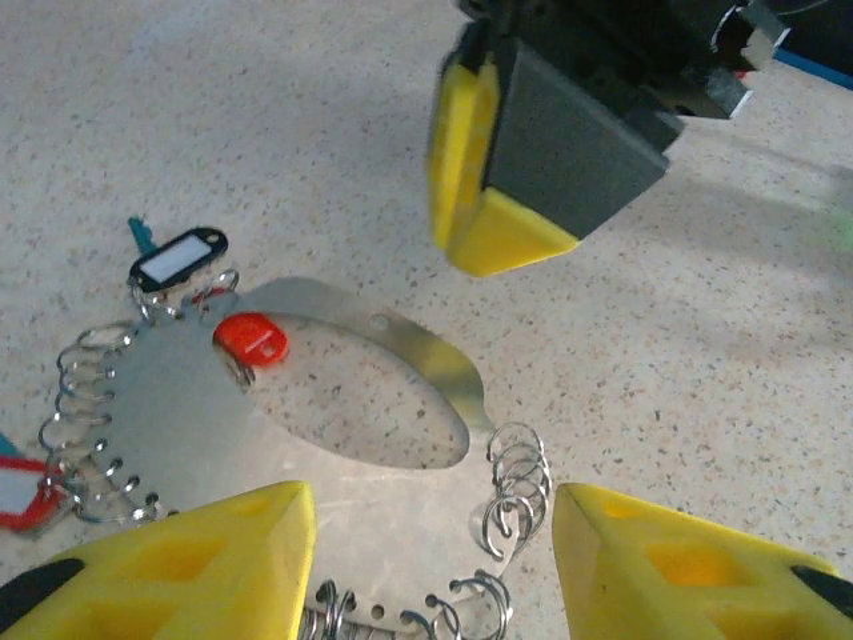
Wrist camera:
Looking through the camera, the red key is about 8.7 inches away.
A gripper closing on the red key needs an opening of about 1.2 inches.
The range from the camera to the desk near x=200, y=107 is 12.5 inches.
